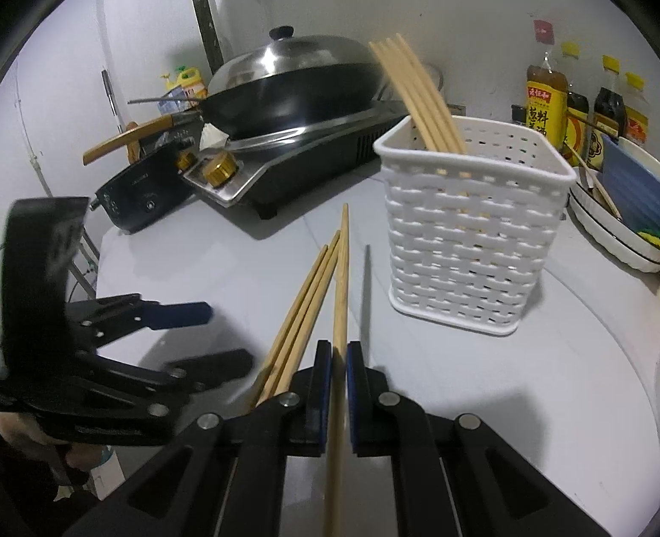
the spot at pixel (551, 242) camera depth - 94mm.
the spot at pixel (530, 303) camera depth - 158mm.
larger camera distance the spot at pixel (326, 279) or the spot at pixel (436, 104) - The spot at pixel (326, 279).
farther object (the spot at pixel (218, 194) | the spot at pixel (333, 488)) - The spot at pixel (218, 194).
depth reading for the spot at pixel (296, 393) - 84mm.
